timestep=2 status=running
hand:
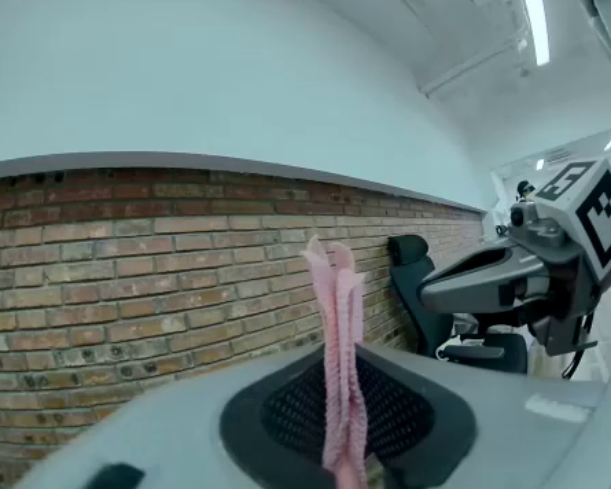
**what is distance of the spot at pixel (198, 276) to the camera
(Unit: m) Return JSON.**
{"estimate_m": 0.632}

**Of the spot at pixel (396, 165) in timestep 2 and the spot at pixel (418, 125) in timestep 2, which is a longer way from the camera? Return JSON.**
{"estimate": "spot at pixel (418, 125) in timestep 2"}

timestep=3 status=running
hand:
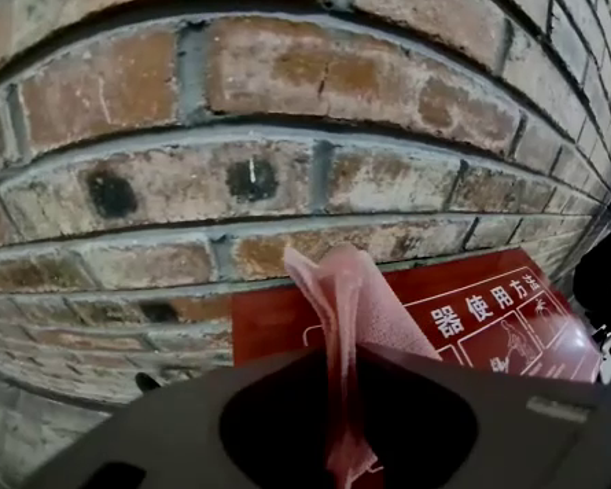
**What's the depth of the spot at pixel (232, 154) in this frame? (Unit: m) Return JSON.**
{"estimate_m": 0.104}

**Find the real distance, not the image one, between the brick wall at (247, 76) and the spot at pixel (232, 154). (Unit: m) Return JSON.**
{"estimate_m": 0.040}

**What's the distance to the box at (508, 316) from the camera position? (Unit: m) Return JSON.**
{"estimate_m": 0.125}

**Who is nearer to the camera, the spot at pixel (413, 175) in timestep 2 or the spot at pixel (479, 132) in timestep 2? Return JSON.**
{"estimate": "spot at pixel (413, 175) in timestep 2"}

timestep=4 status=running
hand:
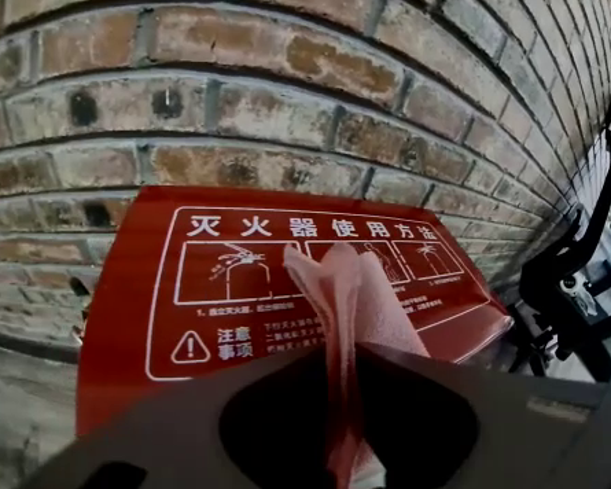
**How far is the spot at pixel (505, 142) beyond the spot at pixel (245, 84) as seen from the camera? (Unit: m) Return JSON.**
{"estimate_m": 0.084}

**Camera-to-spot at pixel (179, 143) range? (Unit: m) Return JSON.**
{"estimate_m": 0.173}

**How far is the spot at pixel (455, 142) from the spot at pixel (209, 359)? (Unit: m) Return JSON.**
{"estimate_m": 0.352}

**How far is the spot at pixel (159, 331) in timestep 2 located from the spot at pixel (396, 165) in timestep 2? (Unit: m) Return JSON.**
{"estimate_m": 1.348}

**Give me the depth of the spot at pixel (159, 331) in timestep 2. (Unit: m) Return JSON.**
{"estimate_m": 0.540}

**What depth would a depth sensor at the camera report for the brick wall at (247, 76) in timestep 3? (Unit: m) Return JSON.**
{"estimate_m": 0.081}

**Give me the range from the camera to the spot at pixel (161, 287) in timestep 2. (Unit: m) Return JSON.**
{"estimate_m": 0.568}

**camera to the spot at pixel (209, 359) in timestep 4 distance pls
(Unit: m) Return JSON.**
{"estimate_m": 0.095}

